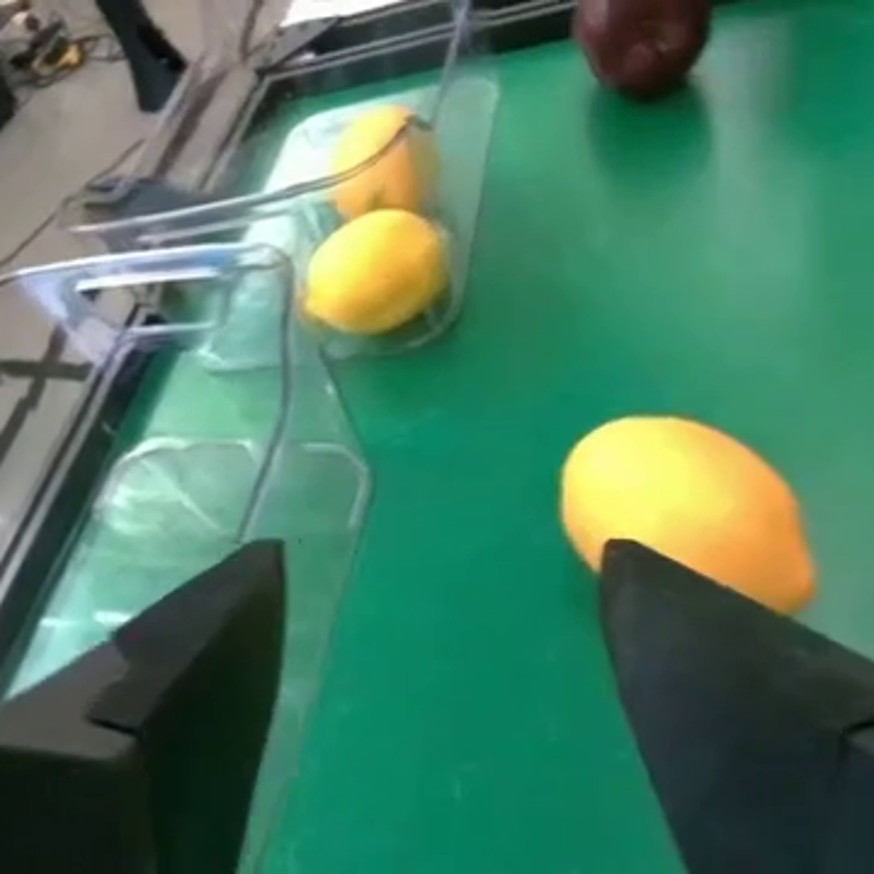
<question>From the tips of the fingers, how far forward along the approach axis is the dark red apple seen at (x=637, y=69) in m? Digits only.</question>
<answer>0.345</answer>
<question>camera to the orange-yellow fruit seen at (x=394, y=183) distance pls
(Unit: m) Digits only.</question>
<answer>0.391</answer>
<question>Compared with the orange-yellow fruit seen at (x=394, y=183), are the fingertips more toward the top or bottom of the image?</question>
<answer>bottom</answer>
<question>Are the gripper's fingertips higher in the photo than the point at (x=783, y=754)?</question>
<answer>yes</answer>
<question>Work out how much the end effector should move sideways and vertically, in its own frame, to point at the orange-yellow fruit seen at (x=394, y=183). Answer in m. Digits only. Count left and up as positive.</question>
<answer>(+0.005, +0.044)</answer>
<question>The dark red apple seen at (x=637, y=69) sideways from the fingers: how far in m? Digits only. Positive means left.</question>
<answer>-0.119</answer>
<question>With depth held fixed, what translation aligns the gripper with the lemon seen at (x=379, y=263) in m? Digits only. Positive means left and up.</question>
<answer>(+0.012, +0.010)</answer>
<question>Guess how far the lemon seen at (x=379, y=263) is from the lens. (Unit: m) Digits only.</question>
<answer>0.358</answer>
